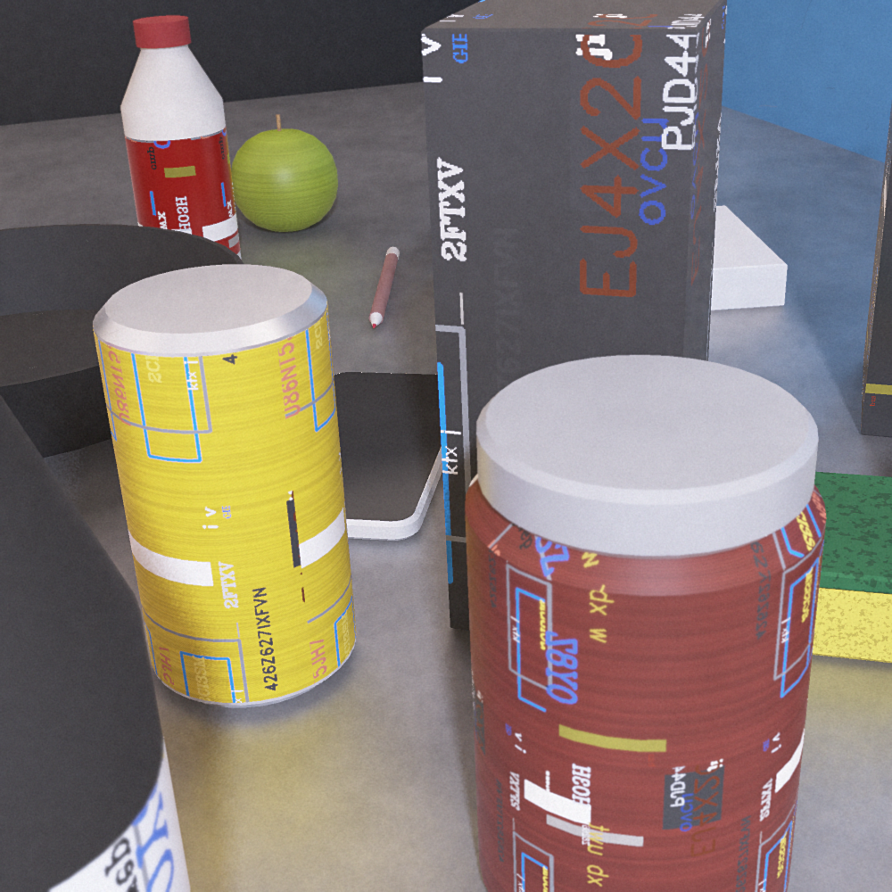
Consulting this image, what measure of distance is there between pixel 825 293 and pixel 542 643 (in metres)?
0.493

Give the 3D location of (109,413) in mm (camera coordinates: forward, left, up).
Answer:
(361, 95, 9)

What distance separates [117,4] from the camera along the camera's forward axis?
3.906 feet

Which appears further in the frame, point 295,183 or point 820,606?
point 295,183

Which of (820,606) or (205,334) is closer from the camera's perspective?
(205,334)

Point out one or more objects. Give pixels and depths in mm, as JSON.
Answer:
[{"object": "jar", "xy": [641, 626], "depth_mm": 244}, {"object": "pen", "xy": [384, 287], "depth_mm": 712}]

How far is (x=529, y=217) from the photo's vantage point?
35.1 cm

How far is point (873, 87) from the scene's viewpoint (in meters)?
0.937

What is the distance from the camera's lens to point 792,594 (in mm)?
253

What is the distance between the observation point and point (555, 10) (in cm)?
35.8

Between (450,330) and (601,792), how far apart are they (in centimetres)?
15.5

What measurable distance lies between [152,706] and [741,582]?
0.115 meters

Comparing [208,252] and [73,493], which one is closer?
[73,493]

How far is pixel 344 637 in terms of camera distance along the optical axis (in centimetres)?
39.8

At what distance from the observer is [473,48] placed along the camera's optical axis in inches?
13.21

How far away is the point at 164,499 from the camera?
35.6 cm

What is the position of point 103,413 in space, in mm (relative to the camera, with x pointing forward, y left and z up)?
(550, 148, 14)

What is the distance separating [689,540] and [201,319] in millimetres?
162
